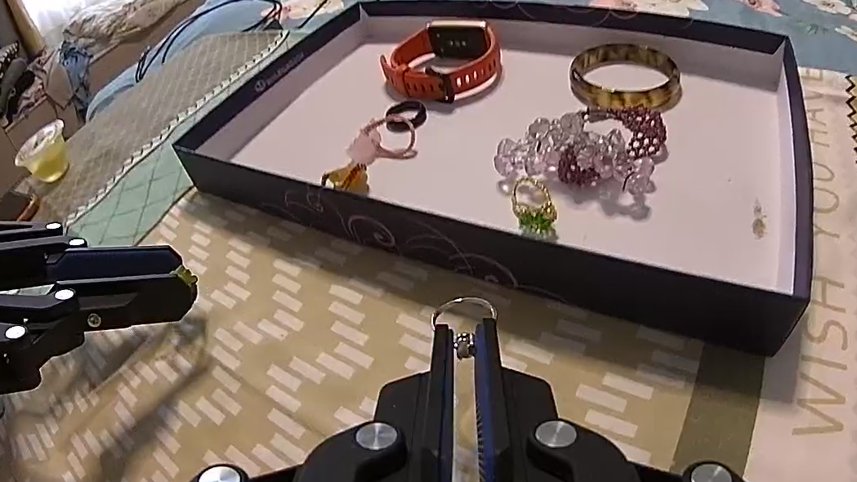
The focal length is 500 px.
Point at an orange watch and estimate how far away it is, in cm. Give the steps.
Pixel: (445, 39)
Edges: (390, 86), (495, 36)
Size in pixels = sqrt((495 - 390)^2 + (86 - 36)^2) = 116 px
True size ≈ 7.0 cm
Depth = focal length * true size / size in pixels = 500 * 7.0 / 116 = 30.2 cm
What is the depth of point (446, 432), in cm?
8.4
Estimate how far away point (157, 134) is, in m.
0.334
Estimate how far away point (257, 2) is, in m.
0.845
